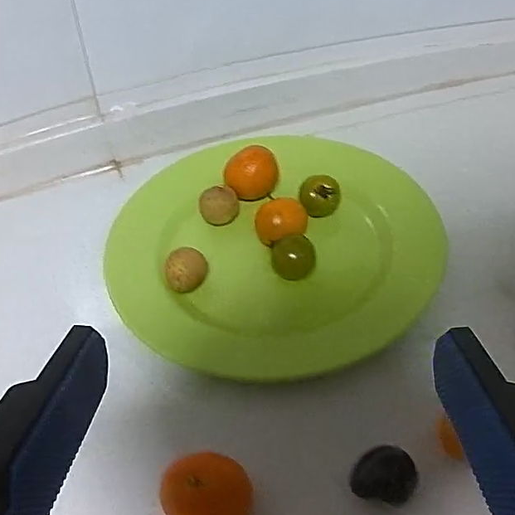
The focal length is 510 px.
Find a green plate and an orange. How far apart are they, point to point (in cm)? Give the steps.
Green plate: pixel (250, 323), depth ≈ 28.7 cm
Orange: pixel (204, 487), depth ≈ 18.7 cm
Difference in the image plane ≈ 5.1 cm
Depth difference = 28.7 − 18.7 = 10.0 cm
Total distance = √(difference in the image plane² + depth difference²) = √(5.1² + 10.0²) = 11.2 cm
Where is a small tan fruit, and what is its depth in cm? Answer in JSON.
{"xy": [186, 266], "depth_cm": 29.8}
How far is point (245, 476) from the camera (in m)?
0.203
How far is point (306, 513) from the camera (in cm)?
20.3
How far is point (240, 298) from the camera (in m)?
0.303
